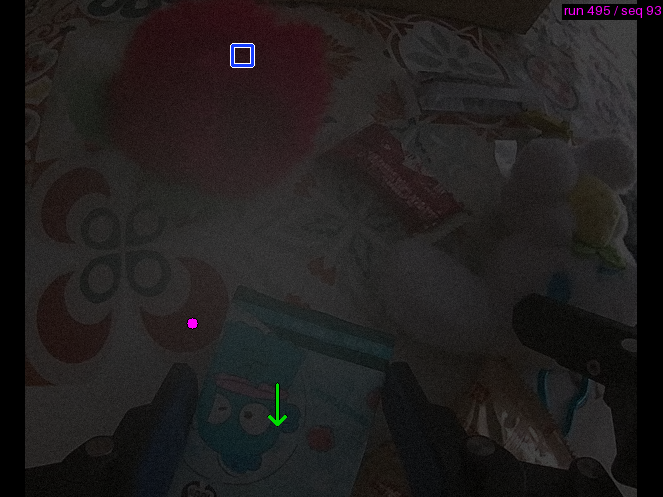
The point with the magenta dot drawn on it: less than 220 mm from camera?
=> Yep.
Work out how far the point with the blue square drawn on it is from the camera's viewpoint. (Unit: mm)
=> 104 mm.
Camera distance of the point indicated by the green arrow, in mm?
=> 100 mm.
